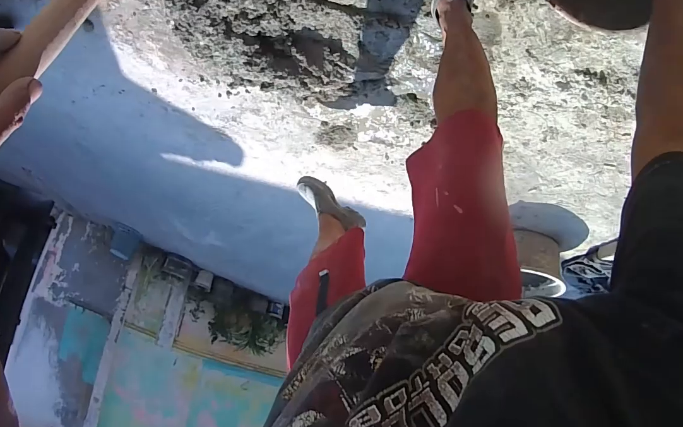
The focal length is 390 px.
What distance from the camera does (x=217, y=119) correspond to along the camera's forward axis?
1516 mm

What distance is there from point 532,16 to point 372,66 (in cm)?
48.3

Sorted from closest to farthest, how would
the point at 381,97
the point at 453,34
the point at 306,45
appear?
the point at 453,34 → the point at 306,45 → the point at 381,97

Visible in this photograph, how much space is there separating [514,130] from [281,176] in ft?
3.62

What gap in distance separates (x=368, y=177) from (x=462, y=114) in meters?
1.09

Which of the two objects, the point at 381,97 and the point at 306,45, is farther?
the point at 381,97

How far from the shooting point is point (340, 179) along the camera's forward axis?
5.787ft

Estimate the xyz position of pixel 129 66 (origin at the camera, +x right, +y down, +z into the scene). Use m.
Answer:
(-0.853, -0.565, 1.312)

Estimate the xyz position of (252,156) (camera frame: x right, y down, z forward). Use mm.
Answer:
(-413, -260, 1757)

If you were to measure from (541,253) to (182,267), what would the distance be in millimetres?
3895

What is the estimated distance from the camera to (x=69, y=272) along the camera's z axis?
13.826ft

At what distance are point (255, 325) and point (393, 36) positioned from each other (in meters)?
4.22

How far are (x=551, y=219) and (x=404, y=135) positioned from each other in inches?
34.18

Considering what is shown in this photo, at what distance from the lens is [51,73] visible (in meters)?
1.43

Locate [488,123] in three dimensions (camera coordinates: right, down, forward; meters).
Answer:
(0.247, -0.144, 0.606)

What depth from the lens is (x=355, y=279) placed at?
769mm

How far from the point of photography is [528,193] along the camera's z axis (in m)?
1.55

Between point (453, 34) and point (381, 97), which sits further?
point (381, 97)

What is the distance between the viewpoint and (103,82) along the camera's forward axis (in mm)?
1457

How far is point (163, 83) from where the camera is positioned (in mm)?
1371

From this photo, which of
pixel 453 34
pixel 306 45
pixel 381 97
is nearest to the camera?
pixel 453 34

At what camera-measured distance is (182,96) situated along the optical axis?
1.41 meters
